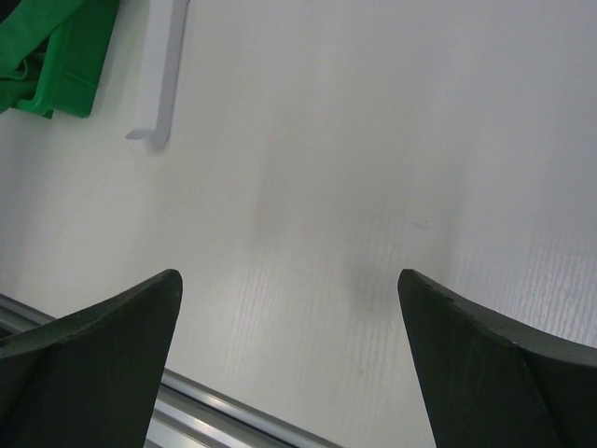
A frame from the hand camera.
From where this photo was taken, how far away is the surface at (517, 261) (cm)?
23.4cm
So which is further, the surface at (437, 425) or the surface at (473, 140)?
the surface at (473, 140)
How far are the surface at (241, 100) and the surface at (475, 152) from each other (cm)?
20.2cm
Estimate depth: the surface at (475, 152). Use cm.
24.9cm
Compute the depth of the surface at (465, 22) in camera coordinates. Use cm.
25.9cm
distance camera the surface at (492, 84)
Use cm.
24.8cm
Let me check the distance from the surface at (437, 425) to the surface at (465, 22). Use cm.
26.6cm
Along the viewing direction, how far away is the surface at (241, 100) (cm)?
33.1cm
